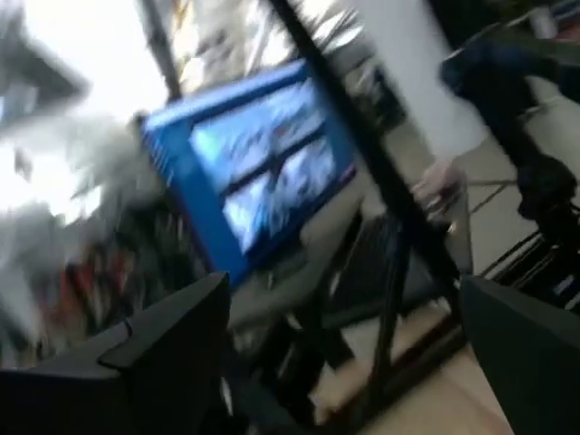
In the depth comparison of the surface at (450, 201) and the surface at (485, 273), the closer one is the surface at (485, 273).
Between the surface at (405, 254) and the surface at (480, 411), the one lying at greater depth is the surface at (405, 254).
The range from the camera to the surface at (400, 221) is 23.4 in.
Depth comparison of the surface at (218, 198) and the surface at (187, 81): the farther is the surface at (187, 81).
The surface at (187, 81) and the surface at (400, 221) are 129.1 in apart.
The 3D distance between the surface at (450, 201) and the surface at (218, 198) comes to 23.6 in.
